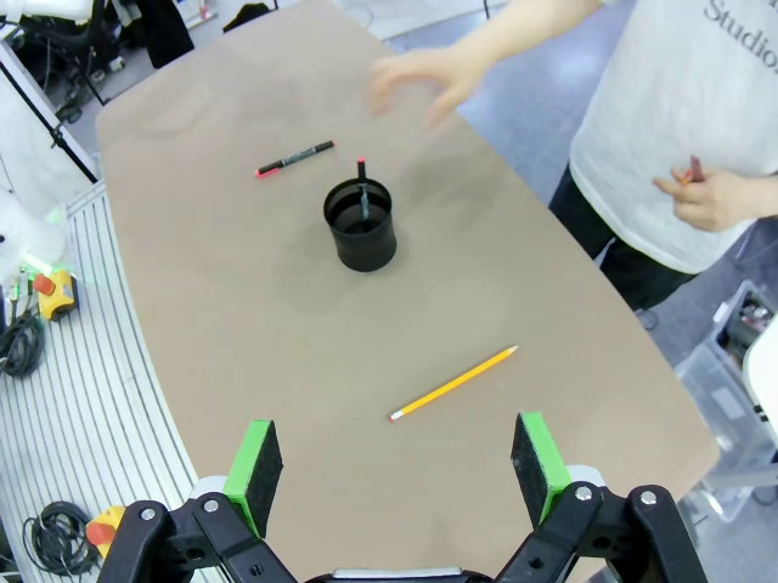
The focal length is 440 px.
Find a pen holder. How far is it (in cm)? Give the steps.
Position in the image: (366, 243)
Opposite edges: (355, 178), (364, 272)
Span in the image = sqrt((364 - 355)^2 + (272 - 178)^2) = 94 px
Real span ≈ 12.2 cm
Distance from the camera = focal length * real span / span in the image = 440 * 12.2 / 94 = 57.1 cm
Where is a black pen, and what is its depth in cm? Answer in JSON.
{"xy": [271, 169], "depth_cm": 66.1}
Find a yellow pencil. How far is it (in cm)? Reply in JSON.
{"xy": [506, 352], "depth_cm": 52.9}
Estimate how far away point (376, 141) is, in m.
0.672
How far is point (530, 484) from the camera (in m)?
0.113
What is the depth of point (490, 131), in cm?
185.8
